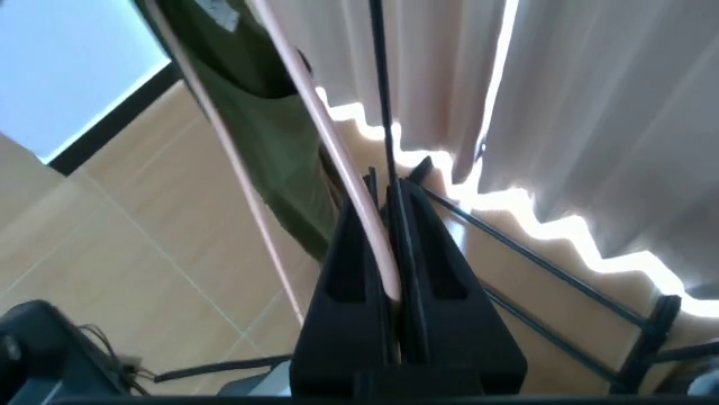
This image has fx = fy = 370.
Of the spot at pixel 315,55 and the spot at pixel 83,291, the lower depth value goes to the spot at pixel 315,55.
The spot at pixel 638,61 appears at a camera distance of 549 millimetres.
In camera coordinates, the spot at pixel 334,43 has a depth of 930 millimetres.
